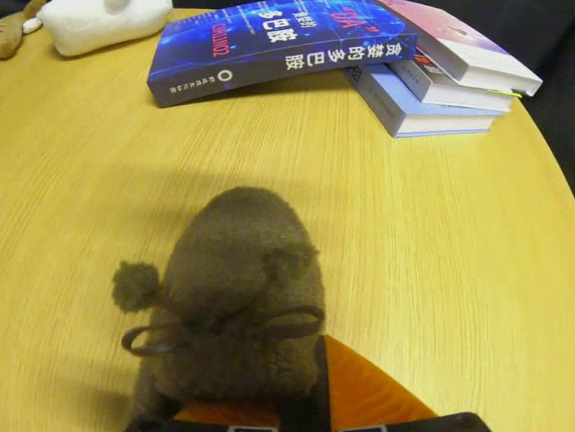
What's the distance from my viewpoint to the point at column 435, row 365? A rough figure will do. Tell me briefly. 180 millimeters.
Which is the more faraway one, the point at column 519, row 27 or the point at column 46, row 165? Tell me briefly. Farther: the point at column 519, row 27
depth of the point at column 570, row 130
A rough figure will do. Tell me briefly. Roughly 547 millimeters from the viewpoint.
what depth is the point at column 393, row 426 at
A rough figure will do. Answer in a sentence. That's 68 millimeters.
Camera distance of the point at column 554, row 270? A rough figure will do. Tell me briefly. 232 millimeters.
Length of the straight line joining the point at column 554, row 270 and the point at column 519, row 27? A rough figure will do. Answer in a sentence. I get 637 millimeters.
